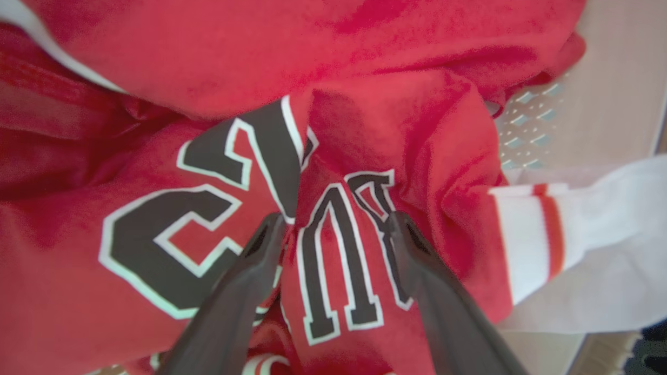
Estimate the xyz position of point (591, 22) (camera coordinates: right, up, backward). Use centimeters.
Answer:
(11.8, 7.5, -11.5)

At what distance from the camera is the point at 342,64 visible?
102 mm

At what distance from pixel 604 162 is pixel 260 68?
0.457ft

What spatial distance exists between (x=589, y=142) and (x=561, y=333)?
8.0 centimetres

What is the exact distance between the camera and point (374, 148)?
100mm

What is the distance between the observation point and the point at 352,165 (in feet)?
0.35

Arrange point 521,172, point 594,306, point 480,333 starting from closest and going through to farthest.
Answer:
point 480,333, point 594,306, point 521,172

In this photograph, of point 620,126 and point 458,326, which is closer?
point 458,326

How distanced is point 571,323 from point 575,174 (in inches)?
2.43

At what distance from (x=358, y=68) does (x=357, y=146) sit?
3.0 centimetres

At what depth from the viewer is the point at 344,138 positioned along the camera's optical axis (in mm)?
102

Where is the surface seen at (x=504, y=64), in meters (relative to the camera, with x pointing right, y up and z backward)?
(0.071, 0.052, -0.110)

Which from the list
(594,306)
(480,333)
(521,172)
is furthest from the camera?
(521,172)

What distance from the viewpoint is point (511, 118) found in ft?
0.49

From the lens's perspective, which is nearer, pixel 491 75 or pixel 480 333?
pixel 480 333

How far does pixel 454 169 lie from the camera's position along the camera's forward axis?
98mm

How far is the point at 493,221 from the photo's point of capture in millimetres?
81

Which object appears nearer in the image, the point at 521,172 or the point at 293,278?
the point at 293,278

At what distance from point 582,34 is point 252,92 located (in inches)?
5.98

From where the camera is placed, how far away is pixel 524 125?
0.14 meters

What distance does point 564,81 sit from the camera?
12.5 centimetres

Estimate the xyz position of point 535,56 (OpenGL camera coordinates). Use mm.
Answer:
(82, 53, -105)

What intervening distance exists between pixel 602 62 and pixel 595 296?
9.8 cm
